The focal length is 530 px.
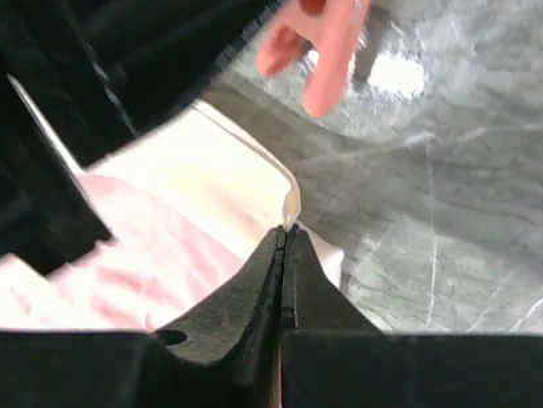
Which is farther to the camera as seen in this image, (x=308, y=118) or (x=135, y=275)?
(x=135, y=275)

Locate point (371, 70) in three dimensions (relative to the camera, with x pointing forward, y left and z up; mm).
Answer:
(150, -29, 39)

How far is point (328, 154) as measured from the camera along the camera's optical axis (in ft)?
0.558

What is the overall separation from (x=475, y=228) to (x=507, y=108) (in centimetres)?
3.8

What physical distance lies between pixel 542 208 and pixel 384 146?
0.048m

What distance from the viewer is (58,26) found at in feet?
0.217

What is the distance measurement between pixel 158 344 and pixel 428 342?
18mm

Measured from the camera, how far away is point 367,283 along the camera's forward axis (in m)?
0.185

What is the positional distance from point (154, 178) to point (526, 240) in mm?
130

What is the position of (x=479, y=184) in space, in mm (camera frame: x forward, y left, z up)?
(148, -60, 6)

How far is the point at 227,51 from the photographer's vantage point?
96mm

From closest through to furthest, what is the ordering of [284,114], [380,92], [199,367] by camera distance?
1. [199,367]
2. [380,92]
3. [284,114]

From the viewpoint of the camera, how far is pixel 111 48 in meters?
0.086

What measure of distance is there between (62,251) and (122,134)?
2.3cm

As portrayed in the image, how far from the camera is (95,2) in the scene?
0.073 metres

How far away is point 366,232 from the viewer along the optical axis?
0.578ft

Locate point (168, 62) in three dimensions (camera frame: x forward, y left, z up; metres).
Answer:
(0.092, 0.018, 0.025)

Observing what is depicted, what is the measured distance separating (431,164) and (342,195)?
3.4 cm

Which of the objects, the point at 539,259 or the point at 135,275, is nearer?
the point at 539,259

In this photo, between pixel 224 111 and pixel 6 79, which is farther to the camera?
pixel 224 111

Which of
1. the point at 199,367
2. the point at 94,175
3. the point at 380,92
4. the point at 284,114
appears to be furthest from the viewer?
the point at 94,175

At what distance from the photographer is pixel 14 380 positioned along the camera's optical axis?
0.034 meters

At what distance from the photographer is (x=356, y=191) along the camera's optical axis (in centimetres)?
17.1
